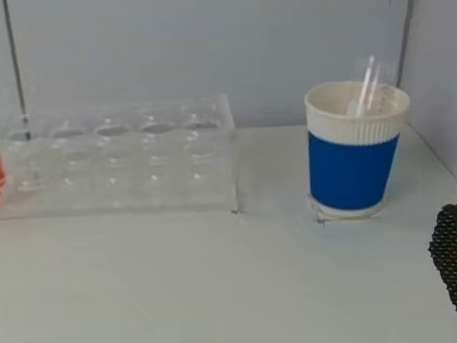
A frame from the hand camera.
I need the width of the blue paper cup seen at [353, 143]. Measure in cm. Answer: My estimate is 6.4 centimeters.
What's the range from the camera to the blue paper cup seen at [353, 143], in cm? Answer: I'd say 48.3 centimeters.
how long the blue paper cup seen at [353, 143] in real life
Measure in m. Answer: Around 0.108 meters long.
